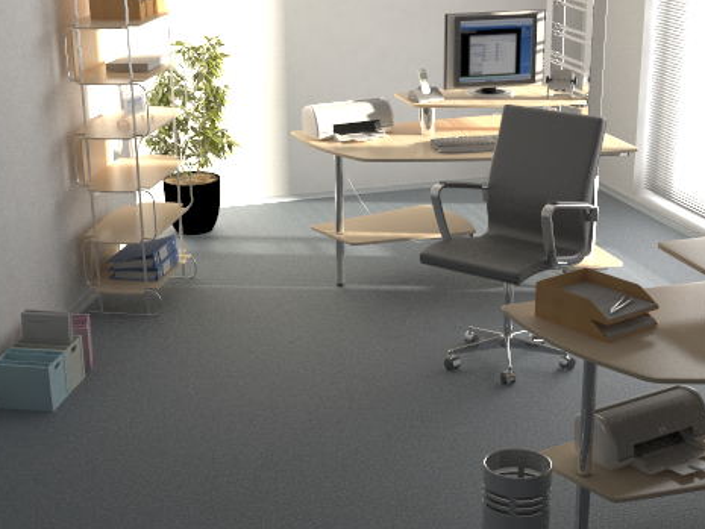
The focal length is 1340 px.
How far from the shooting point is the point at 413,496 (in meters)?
4.68

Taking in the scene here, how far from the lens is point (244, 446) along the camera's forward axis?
508 cm

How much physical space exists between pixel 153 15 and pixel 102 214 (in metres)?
1.09

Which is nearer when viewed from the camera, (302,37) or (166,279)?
(166,279)

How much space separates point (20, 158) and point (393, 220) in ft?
6.61

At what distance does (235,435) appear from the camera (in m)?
5.18

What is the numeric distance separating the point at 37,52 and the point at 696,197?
149 inches

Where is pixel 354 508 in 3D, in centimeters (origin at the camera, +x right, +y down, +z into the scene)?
(1, 84, 460)

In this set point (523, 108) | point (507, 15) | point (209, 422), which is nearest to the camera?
point (209, 422)

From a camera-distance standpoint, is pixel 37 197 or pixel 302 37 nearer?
pixel 37 197

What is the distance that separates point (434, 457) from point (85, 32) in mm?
2763

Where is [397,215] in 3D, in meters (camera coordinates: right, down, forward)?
(0.24, -0.25, 7.06)

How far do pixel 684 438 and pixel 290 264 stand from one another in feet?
10.5

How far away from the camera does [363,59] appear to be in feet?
27.4

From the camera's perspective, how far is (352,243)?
261 inches

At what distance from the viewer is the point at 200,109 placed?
773cm

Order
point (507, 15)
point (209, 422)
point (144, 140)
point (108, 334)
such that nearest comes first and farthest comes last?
point (209, 422) → point (108, 334) → point (507, 15) → point (144, 140)

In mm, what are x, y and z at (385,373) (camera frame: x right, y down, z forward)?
(142, 469, 5752)

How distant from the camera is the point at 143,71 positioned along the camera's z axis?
6.37m

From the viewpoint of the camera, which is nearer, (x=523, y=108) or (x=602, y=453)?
(x=602, y=453)

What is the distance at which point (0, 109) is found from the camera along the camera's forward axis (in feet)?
18.5

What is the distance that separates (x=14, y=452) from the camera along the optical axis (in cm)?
506

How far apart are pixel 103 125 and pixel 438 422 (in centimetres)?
232
